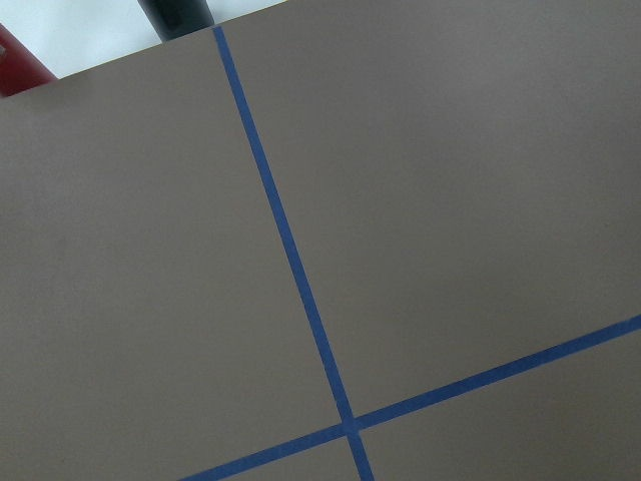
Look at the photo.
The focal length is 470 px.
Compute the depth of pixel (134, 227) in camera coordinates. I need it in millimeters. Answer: 418
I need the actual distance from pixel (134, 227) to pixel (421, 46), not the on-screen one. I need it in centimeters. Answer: 32
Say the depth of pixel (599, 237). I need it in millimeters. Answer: 387
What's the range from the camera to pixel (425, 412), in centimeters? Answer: 36
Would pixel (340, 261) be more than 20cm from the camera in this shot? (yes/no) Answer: yes
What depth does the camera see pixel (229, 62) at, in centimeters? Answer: 45
